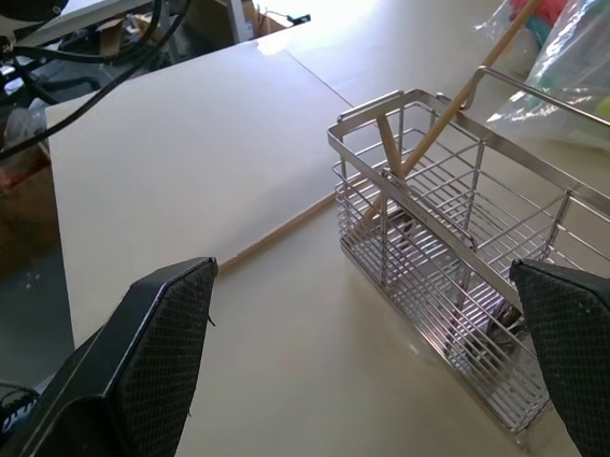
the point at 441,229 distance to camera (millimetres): 228
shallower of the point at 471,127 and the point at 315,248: point at 471,127
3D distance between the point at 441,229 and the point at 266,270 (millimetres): 205
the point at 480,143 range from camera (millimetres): 283
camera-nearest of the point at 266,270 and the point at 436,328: point at 436,328
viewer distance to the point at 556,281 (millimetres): 84
